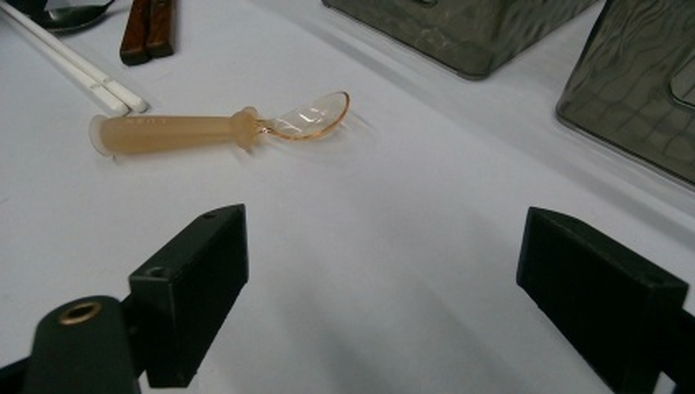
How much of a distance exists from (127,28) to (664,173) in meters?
0.329

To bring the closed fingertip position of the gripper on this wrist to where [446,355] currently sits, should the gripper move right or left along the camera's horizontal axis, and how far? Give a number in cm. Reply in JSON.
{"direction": "right", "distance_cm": 2.4}

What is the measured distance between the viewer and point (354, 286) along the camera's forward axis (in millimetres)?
135

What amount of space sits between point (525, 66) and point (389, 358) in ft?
0.594

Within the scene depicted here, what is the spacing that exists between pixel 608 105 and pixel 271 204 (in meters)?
0.157

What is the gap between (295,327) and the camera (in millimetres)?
128

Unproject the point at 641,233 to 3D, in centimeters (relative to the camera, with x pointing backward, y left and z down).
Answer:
(-13.8, -11.5, 1.4)

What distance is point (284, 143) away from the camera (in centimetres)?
18.4

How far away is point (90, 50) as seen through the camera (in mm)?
256

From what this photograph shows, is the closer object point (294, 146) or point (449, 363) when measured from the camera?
point (449, 363)

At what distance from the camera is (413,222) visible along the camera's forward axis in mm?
150

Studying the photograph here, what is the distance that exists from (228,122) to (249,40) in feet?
0.320

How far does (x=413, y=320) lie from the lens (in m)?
0.126

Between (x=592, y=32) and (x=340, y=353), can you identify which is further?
(x=592, y=32)

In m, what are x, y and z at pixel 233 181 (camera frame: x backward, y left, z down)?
(-0.171, 0.054, -0.008)

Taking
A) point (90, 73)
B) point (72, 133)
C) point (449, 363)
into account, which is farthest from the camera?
point (90, 73)

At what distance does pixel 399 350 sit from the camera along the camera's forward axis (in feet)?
0.394

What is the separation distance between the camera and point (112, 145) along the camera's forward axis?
17.6 centimetres

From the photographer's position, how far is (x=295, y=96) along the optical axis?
0.206 metres

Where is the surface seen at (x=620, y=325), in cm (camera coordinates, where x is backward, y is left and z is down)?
(-6.7, -5.2, 2.4)

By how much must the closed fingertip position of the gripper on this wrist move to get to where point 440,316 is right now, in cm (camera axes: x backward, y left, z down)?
(-1.3, -2.4, 3.4)

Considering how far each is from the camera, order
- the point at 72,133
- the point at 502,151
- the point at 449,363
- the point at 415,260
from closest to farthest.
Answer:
the point at 449,363 < the point at 415,260 < the point at 502,151 < the point at 72,133

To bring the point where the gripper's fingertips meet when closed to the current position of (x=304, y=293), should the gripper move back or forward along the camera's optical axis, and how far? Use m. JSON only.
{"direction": "forward", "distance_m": 0.023}

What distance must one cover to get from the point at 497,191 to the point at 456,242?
3.3 centimetres

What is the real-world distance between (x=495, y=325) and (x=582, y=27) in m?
0.211

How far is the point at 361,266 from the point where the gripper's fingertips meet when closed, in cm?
3.3

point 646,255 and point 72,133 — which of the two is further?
point 72,133
